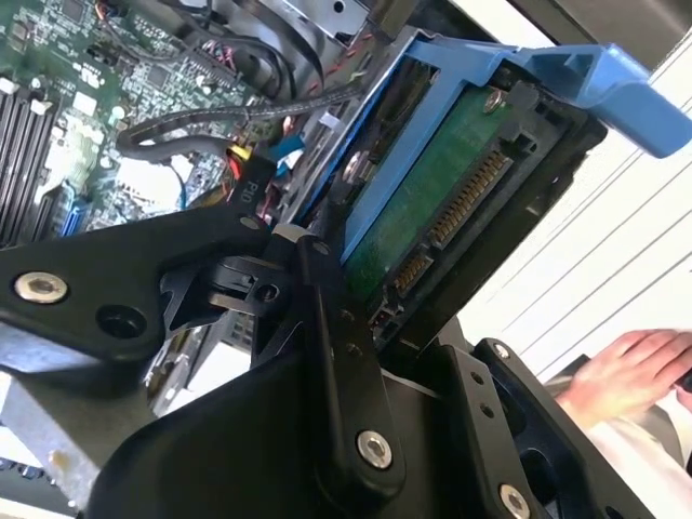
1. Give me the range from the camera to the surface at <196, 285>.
102 mm.
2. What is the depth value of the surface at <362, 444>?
65 mm.
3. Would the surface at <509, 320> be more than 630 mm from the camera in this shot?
No.
